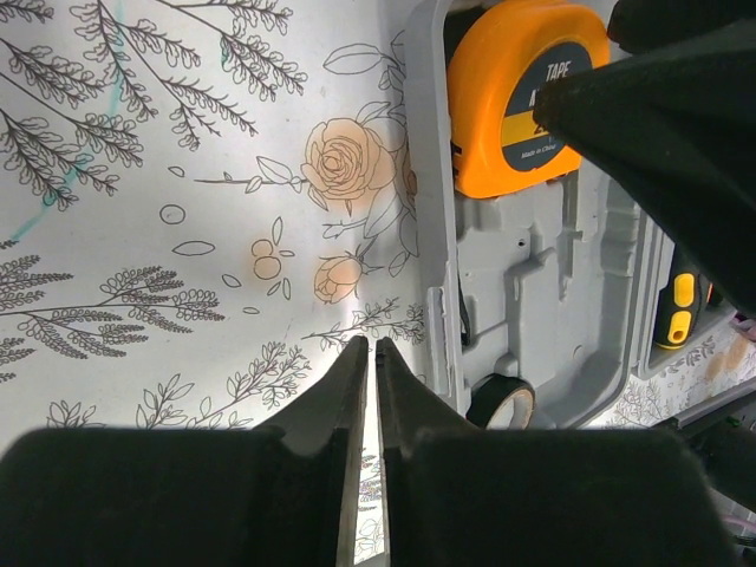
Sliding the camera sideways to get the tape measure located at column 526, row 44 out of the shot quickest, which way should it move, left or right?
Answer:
left
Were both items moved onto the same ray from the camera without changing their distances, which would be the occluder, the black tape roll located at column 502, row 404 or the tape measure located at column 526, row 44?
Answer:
the tape measure
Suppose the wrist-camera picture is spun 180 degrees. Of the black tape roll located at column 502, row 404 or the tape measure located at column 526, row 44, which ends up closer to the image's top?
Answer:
the black tape roll
